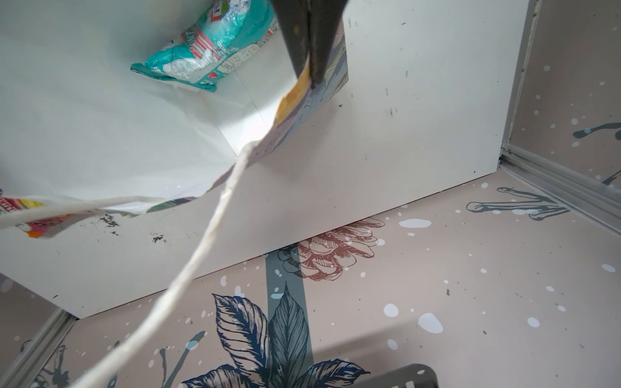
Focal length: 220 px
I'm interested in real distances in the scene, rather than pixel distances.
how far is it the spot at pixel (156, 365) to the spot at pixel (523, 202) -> Approximately 813 millimetres
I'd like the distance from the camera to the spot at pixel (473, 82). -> Approximately 398 millimetres
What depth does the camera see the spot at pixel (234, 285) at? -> Approximately 530 millimetres
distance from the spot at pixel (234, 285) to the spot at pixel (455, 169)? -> Approximately 575 millimetres
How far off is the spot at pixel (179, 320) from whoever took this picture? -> Approximately 505 millimetres
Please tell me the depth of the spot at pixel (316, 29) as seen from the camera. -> Approximately 66 millimetres
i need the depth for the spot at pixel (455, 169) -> Approximately 494 millimetres
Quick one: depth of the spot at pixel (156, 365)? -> Approximately 441 millimetres
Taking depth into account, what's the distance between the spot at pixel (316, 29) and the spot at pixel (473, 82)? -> Approximately 468 millimetres
